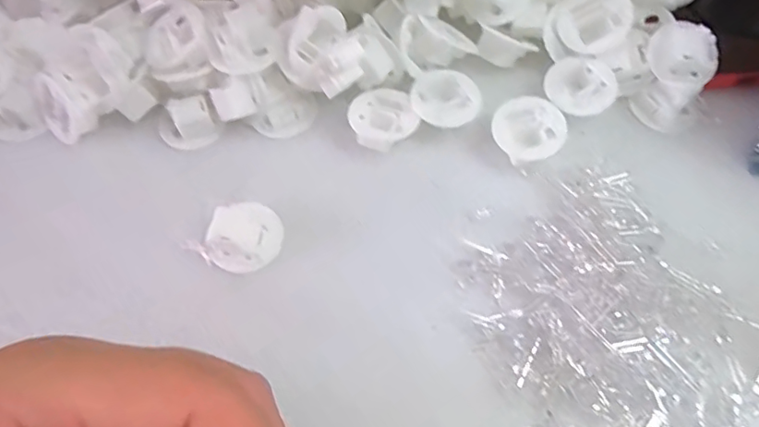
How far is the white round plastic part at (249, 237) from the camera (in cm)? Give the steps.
Endpoints: (205, 237), (284, 237)
Real size ~ 3.4 cm
Apparent size = 284 - 205 = 79 px
Focal length ~ 550 px
Distance = focal length * real size / apparent size = 550 * 3.4 / 79 = 23.7 cm
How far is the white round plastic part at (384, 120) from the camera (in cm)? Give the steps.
Endpoints: (350, 126), (408, 95)
Real size ~ 3.1 cm
Apparent size = sqrt((408 - 350)**2 + (126 - 95)**2) = 66 px
Distance = focal length * real size / apparent size = 550 * 3.1 / 66 = 25.8 cm
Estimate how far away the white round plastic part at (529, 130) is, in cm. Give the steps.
Endpoints: (491, 130), (567, 130)
Real size ~ 3.5 cm
Apparent size = 567 - 491 = 76 px
Distance = focal length * real size / apparent size = 550 * 3.5 / 76 = 25.3 cm
